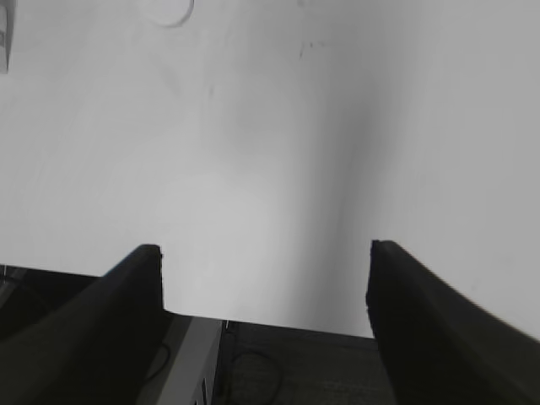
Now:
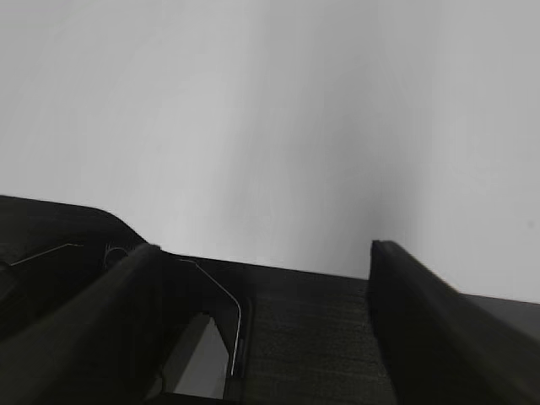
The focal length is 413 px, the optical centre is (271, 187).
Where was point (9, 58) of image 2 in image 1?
[24, 149]
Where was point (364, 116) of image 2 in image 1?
[340, 203]
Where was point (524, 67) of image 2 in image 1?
[484, 163]
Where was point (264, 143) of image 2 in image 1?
[254, 225]
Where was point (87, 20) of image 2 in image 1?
[92, 115]
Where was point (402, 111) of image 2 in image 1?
[373, 199]
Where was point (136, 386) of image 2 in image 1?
on the gripper
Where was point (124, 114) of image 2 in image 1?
[132, 199]
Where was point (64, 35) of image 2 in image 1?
[72, 129]
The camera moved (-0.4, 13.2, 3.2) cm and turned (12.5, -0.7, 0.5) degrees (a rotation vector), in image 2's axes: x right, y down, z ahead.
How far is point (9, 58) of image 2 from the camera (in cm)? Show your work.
Same point in image 1: (24, 149)
Lens distortion: small
With the camera's turn undone = (24, 149) rotated by (-12.5, 0.7, -0.5) degrees = (30, 242)
Shift in y = 242 − 58 = 184 px
Pixels from centre = 242 − 187 = 55 px
Depth = (focal length × move down − pixels from centre × move ahead) / shift = (413 × 13.2 − 55 × 3.2) / 184 = (5451.6 − 176) / 184 = 5275.6 / 184 = 28.7 cm
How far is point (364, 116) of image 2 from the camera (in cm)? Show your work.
Same point in image 1: (340, 203)
Lens distortion: small
With the camera's turn undone = (340, 203) rotated by (-12.5, 0.7, -0.5) degrees = (348, 295)
Shift in y = 295 − 116 = 179 px
Pixels from centre = 295 − 187 = 108 px
Depth = (focal length × move down − pixels from centre × move ahead) / shift = (413 × 13.2 − 108 × 3.2) / 179 = (5451.6 − 345.6) / 179 = 5106 / 179 = 28.5 cm
